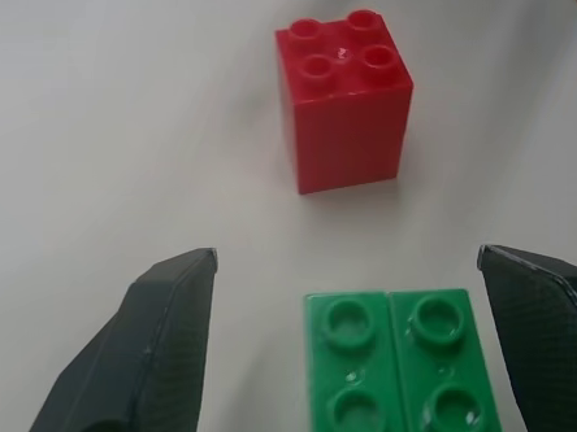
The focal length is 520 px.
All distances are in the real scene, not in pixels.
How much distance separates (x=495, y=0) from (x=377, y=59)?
3.77 inches

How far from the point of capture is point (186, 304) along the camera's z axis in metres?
0.081

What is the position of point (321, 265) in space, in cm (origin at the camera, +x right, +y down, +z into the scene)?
(0.9, 1.3, 13.7)

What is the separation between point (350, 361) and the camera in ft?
0.308

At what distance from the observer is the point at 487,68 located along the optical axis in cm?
17.8

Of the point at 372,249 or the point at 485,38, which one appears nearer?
the point at 372,249

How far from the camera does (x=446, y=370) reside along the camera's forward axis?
90 mm

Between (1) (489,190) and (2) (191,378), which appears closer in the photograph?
(2) (191,378)

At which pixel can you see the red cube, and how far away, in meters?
(343, 113), 0.132 meters

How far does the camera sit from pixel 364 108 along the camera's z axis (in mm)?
132

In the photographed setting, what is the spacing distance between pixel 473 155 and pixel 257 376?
9.3 cm

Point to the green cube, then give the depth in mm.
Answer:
[408,387], 89 mm

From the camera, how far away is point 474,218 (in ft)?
0.465

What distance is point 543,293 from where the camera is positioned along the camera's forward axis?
3.14 inches

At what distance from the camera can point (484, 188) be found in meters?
0.147

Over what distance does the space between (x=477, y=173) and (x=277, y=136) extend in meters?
0.062

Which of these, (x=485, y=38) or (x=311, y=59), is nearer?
(x=311, y=59)

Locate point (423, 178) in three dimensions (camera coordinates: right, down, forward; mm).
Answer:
(40, -11, 151)

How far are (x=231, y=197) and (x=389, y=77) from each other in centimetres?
5.7
